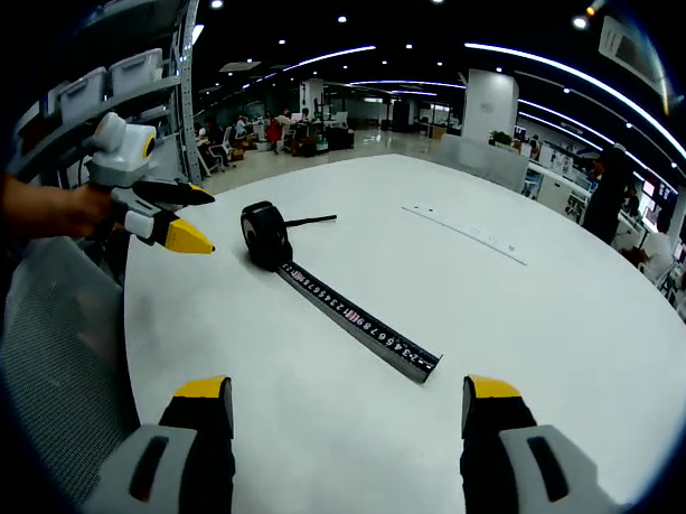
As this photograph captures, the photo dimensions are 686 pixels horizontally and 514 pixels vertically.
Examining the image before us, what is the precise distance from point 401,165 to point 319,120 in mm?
4921

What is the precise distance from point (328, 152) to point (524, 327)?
502.8 cm

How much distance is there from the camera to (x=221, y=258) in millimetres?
351

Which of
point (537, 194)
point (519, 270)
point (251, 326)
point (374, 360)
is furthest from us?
point (537, 194)

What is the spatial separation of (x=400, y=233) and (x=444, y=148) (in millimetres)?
851

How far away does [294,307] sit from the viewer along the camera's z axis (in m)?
0.269

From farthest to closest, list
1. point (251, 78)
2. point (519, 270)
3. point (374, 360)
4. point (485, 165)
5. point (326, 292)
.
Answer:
1. point (251, 78)
2. point (485, 165)
3. point (519, 270)
4. point (326, 292)
5. point (374, 360)

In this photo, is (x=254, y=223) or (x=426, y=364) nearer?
(x=426, y=364)

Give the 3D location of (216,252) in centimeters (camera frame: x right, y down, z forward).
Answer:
(-21.6, -1.0, 36.4)

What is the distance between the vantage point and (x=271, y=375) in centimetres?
19.5

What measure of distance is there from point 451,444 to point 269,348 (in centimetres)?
19.6

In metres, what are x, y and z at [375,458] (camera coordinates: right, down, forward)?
(0.024, 0.155, 0.133)

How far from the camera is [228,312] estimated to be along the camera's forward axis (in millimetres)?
257

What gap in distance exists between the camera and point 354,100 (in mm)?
5213

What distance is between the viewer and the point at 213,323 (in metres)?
0.243

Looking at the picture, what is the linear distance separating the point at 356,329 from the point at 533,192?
3257 mm

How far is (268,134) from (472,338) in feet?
18.508

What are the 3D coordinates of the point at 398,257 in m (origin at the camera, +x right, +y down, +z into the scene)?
(0.085, 0.000, 0.354)

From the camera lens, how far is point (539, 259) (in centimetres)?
36.1

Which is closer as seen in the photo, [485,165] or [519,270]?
[519,270]

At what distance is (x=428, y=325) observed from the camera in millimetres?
246

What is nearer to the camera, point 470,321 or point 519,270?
point 470,321

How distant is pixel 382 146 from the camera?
15.323 feet
